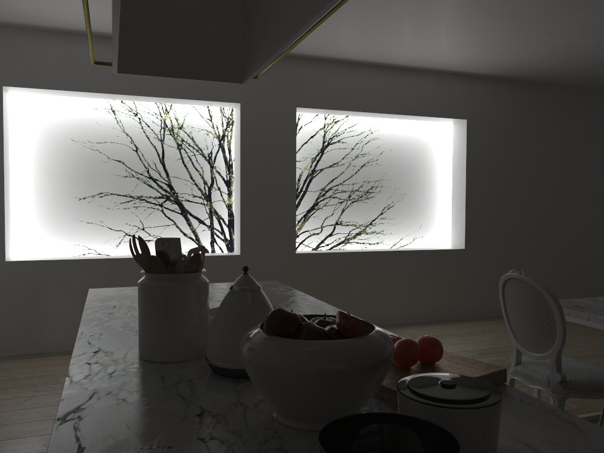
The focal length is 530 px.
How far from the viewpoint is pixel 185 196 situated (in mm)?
4659

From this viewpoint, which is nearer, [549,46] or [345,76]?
[549,46]

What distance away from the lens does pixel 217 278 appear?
437 cm

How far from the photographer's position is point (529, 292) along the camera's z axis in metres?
2.26

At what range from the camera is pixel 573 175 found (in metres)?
5.63

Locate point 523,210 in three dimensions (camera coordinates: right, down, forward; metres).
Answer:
(2.26, -0.16, 5.42)

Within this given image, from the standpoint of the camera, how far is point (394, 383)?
1020 mm

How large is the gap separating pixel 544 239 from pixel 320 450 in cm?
549

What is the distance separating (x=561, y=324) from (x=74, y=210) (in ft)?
12.2

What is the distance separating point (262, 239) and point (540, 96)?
3275mm

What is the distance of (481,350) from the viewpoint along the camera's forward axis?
406 cm

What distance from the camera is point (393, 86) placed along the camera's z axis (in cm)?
486

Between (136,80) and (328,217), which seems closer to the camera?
(136,80)

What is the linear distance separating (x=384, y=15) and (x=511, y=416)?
3.14 m

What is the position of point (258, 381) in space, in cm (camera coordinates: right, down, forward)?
(-7, 25, 87)

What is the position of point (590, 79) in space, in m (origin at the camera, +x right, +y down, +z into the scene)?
(2.87, -1.46, 5.26)

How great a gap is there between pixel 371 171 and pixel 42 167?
9.71 ft

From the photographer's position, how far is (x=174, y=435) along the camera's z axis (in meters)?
0.85

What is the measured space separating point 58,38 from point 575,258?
534cm

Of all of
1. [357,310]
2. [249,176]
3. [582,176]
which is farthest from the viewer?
[582,176]

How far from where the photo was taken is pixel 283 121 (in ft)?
14.8

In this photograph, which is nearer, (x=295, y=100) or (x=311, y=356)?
(x=311, y=356)

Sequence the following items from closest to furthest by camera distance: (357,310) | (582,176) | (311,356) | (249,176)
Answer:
(311,356), (249,176), (357,310), (582,176)
